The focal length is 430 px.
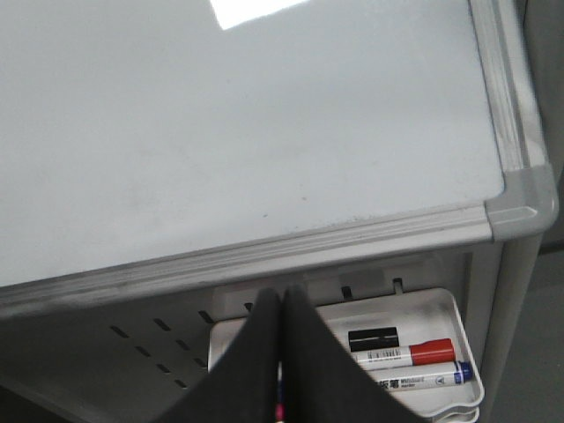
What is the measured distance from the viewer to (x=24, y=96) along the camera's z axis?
0.24 meters

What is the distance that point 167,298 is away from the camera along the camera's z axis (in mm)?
234

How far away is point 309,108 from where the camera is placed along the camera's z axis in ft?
0.72

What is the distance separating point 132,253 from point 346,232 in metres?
0.12

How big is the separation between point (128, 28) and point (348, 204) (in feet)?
0.50

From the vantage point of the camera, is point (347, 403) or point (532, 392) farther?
point (532, 392)

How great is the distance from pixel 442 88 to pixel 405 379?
0.737ft

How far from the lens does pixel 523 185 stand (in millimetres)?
201

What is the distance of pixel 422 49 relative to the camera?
210 mm

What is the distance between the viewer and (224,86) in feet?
0.74

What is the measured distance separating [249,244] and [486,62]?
14.3 centimetres

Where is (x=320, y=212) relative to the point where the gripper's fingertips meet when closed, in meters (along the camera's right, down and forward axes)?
(0.017, -0.027, 0.102)

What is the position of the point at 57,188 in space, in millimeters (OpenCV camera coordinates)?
(-126, -8, 241)

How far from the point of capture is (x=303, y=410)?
6.3 cm

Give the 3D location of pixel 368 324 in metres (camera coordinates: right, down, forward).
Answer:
(0.068, 0.099, 0.351)

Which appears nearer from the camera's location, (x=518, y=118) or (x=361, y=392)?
(x=361, y=392)

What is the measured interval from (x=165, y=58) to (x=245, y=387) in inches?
7.96

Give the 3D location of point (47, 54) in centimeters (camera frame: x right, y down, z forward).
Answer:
(-13.2, -8.2, 24.1)

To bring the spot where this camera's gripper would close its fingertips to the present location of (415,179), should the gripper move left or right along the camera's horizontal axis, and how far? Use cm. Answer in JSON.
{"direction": "right", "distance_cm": 6.3}

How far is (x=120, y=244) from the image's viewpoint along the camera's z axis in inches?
9.29

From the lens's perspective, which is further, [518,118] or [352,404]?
[518,118]

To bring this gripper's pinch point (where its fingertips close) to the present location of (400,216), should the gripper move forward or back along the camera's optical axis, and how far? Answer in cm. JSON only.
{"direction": "forward", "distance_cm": 9.4}

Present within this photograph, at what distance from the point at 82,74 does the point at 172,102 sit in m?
0.05

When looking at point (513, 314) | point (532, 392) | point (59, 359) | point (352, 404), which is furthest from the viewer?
point (532, 392)

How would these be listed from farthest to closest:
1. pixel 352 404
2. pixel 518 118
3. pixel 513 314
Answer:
pixel 513 314, pixel 518 118, pixel 352 404

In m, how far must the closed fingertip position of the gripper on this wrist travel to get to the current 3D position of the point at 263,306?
0.02

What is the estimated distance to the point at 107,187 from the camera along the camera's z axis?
0.24m
